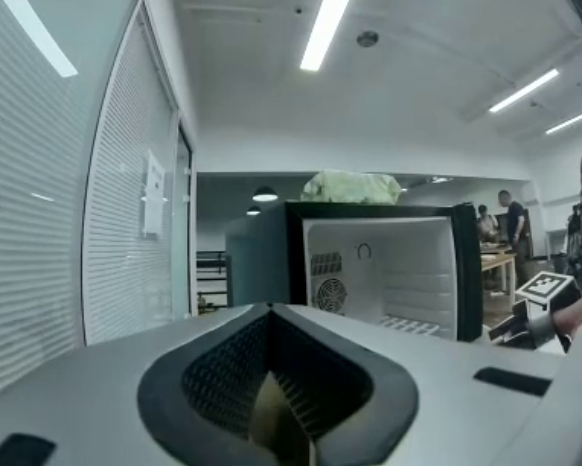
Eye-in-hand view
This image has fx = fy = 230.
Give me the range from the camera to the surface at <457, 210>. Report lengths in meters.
0.45 m.

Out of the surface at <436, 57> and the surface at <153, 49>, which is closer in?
The surface at <153, 49>.

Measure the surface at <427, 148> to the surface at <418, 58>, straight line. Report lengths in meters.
1.53 m.

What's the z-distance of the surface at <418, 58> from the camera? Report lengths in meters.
2.65 m.

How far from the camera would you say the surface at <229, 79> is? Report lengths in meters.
2.81 m.

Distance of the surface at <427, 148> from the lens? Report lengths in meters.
3.63 m.

